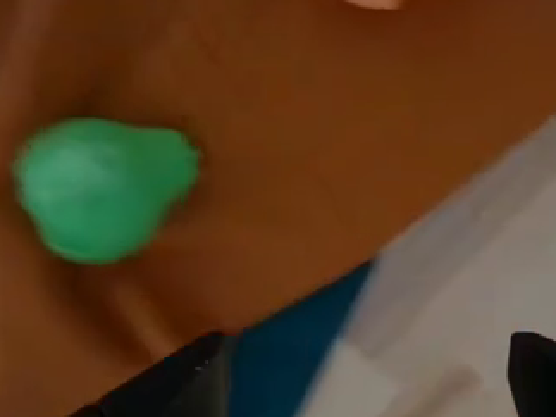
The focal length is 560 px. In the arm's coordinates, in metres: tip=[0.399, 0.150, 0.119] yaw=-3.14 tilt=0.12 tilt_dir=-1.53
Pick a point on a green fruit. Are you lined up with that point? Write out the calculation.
Green fruit: pixel (105, 173)
Going straight down, the gripper lands at: (349, 244)
Error right in the image ≈ -0.082 m
Error up in the image ≈ 0.032 m
Image right, in the arm's axes = (cos(yaw), sin(yaw)) = (cos(-3.14), sin(-3.14)) = (-1.000, -0.002)
Image up, in the arm's axes = (-sin(yaw), cos(yaw)) = (0.002, -1.000)
Move = error right × image right + error up × image up = -0.082 × (-1.000, -0.002) + 0.032 × (0.002, -1.000) = (0.082, -0.032) m
Target = tip + move = (0.399, 0.150) + (0.082, -0.032) = (0.481, 0.118) m
Distance to move = √(0.082² + (-0.032)²) = 0.088 m
Lined up (within 0.02 m)? 0.088 ≥ 0.02, so no
